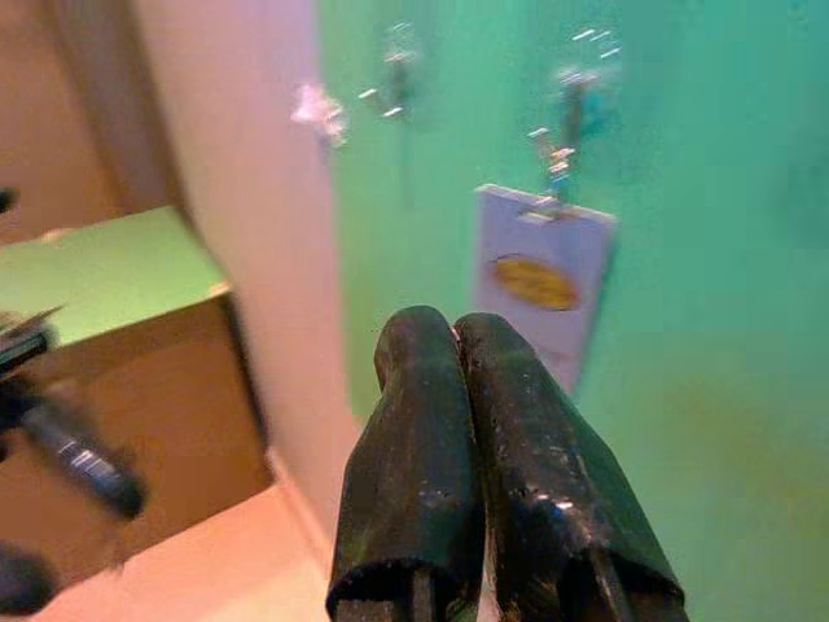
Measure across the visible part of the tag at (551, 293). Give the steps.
True size ~ 4.9 cm
Opposite edges: (477, 275), (596, 304)
Apparent size = sqrt((596 - 477)**2 + (304 - 275)**2) = 122 px
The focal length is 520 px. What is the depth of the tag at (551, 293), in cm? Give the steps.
Distance from the camera = focal length * true size / apparent size = 520 * 4.9 / 122 = 20.9 cm
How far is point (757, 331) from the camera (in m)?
0.141
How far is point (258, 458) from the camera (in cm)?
100.6
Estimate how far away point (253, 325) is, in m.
0.751
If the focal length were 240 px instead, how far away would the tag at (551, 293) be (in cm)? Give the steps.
Distance from the camera = focal length * true size / apparent size = 240 * 4.9 / 122 = 9.6 cm
